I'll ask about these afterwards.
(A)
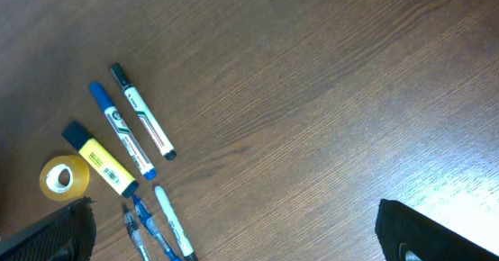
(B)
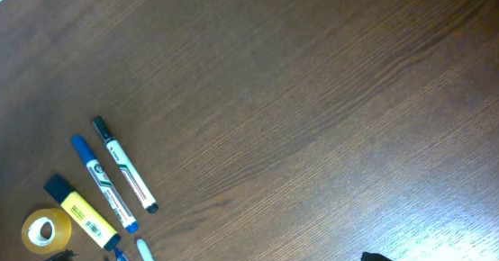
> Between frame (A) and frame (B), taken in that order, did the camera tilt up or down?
up
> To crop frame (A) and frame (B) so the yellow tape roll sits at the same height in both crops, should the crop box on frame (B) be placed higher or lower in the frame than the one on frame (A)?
lower
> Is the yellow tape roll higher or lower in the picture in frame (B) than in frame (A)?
lower
